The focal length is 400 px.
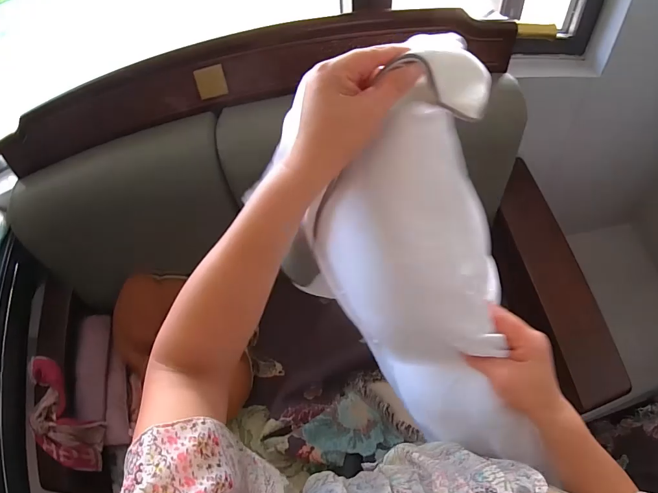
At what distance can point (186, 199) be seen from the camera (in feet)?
2.62

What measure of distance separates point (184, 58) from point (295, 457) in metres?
0.85

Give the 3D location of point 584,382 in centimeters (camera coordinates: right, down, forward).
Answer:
(52.0, 30.0, 67.8)

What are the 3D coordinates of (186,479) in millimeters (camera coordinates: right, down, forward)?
(-97, 137, 203)

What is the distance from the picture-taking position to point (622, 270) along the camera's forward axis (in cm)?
116.2

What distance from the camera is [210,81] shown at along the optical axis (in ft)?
2.38

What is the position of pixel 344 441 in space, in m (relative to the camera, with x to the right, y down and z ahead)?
(0.012, 0.418, 0.790)

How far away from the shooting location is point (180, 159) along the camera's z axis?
0.76 metres

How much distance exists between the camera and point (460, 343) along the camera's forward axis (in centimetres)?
32.1

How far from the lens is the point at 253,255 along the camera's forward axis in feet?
0.99

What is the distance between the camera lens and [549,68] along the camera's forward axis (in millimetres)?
875

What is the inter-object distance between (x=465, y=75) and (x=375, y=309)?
230mm

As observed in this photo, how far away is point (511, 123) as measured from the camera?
2.415 ft

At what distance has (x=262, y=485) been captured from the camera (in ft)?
1.07
